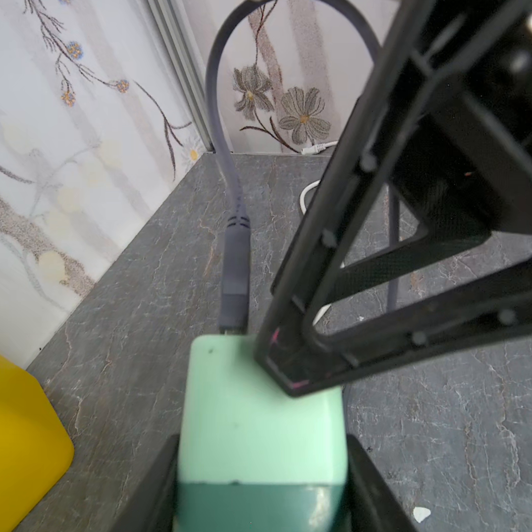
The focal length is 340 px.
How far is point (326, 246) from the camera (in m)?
0.066
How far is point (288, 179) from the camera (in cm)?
56.2
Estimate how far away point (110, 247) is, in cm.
57.7
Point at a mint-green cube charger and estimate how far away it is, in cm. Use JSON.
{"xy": [263, 465], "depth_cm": 7.4}
